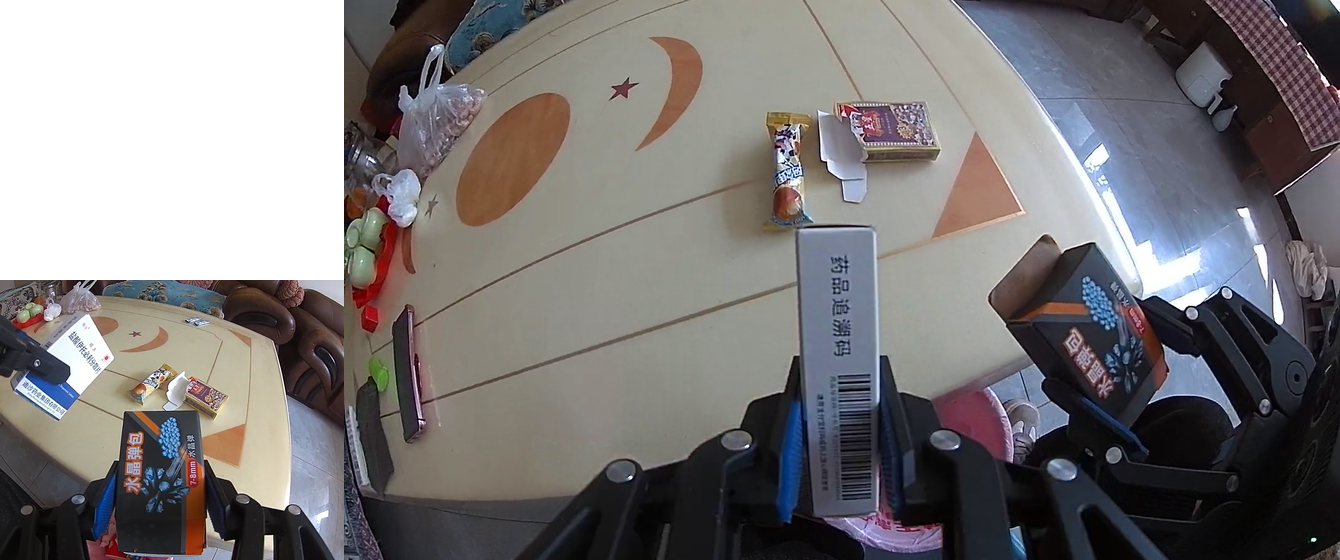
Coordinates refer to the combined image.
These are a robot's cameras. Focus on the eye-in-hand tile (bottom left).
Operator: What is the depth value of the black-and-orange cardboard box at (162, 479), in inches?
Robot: The camera is 4 in from the black-and-orange cardboard box at (162, 479).
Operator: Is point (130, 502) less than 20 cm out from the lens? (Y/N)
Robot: Y
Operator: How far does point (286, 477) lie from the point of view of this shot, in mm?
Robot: About 271 mm.
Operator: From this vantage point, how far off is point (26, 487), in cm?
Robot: Maybe 57 cm.
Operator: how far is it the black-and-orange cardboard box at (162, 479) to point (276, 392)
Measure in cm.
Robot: Roughly 44 cm.
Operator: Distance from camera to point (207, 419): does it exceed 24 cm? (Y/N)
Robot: Y
